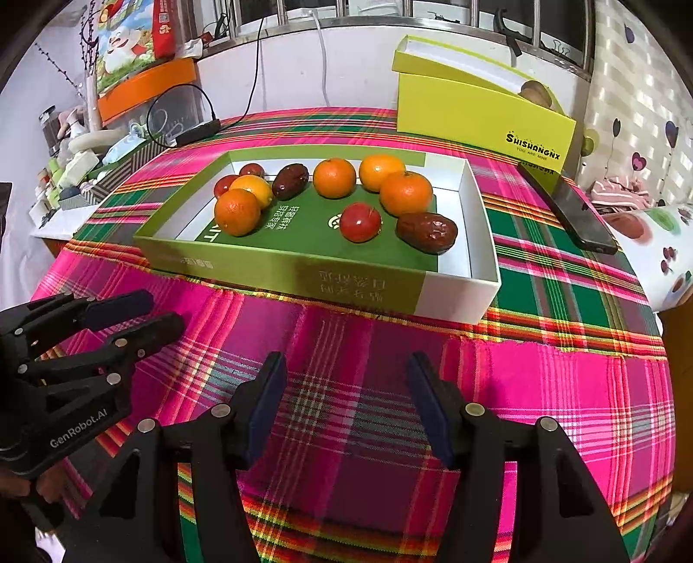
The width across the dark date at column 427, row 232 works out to 2.6 centimeters.
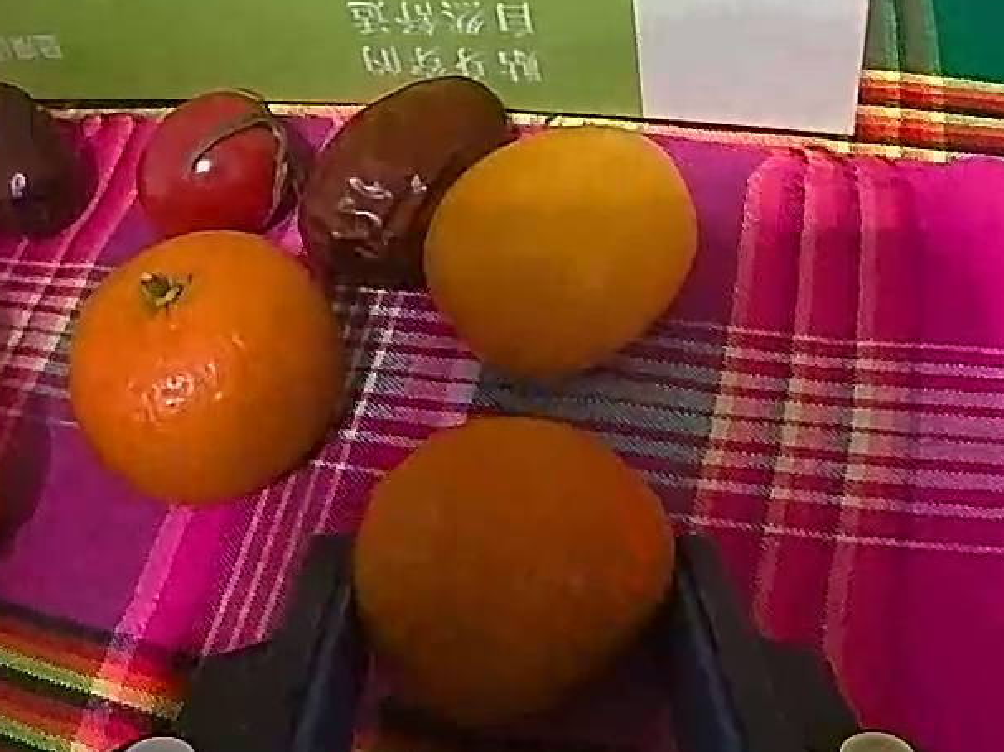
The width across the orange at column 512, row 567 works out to 3.3 centimeters.
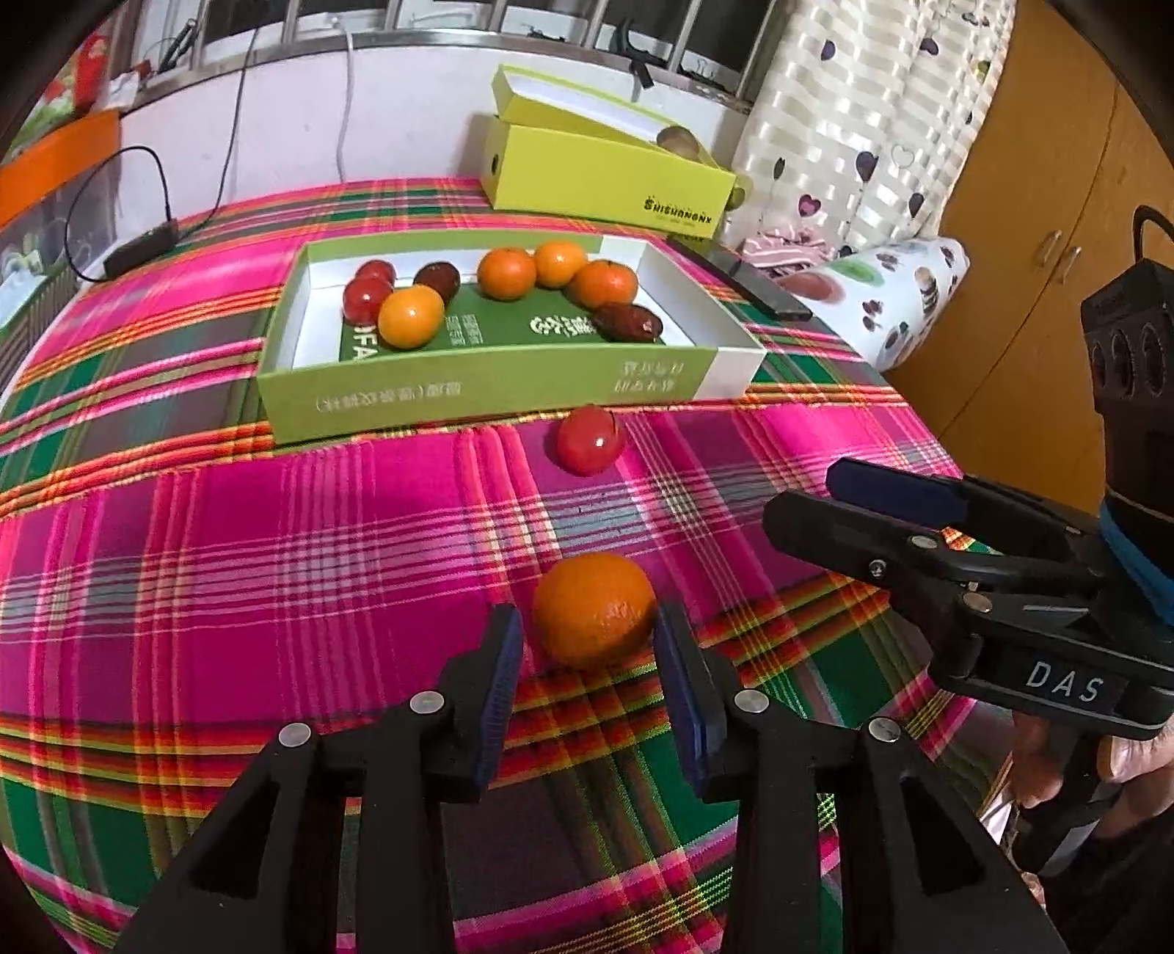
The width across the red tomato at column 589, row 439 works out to 2.9 centimeters.
